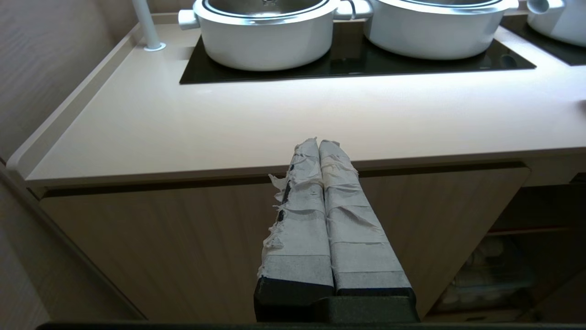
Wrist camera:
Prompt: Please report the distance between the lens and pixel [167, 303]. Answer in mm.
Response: 769

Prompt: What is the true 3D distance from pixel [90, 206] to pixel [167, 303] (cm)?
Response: 39.8

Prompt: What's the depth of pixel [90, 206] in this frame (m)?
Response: 0.493

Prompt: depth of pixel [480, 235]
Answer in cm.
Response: 62.8

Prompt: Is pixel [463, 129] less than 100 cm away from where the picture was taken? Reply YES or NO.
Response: YES

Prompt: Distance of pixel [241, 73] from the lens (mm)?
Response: 683

